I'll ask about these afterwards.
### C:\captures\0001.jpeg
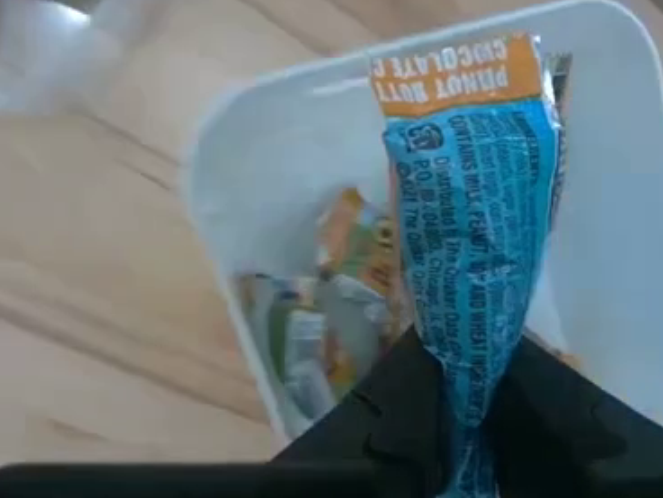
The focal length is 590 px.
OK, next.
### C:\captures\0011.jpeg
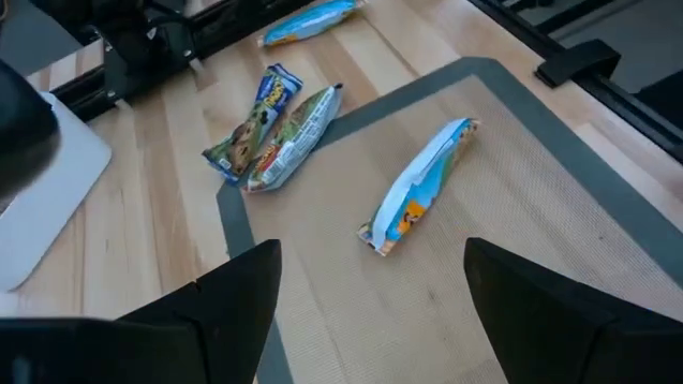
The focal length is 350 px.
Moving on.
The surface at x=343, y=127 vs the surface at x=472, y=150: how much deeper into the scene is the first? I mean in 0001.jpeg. Approximately 0.138 m
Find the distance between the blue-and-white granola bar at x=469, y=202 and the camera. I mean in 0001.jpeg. Approximately 0.074 m
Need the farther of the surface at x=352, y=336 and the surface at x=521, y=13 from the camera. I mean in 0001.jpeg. The surface at x=352, y=336
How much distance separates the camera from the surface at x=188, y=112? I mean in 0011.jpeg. Approximately 0.412 m
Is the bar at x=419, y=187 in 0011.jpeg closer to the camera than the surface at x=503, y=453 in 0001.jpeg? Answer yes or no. No
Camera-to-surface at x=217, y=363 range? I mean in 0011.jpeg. Approximately 0.065 m
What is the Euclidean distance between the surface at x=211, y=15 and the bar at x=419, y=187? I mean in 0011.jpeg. Approximately 0.388 m
